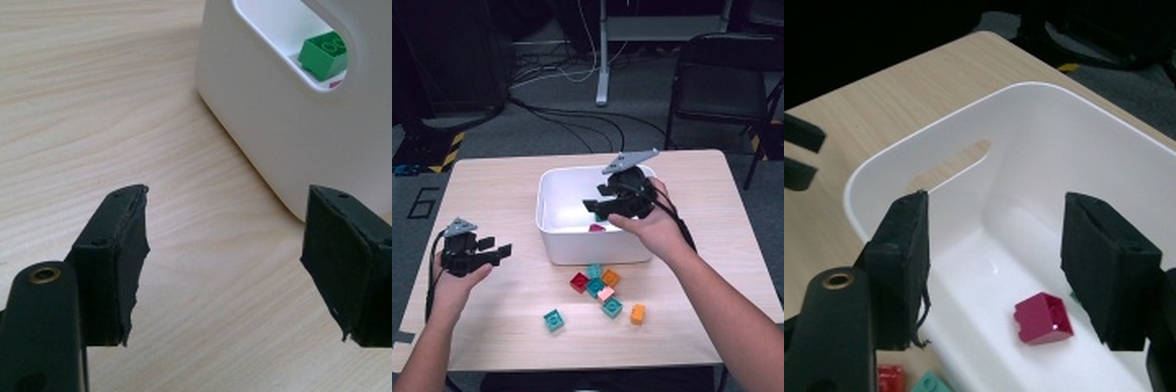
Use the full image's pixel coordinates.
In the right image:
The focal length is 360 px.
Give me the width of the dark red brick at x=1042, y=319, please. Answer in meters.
0.038
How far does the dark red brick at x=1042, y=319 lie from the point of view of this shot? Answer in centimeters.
27.4
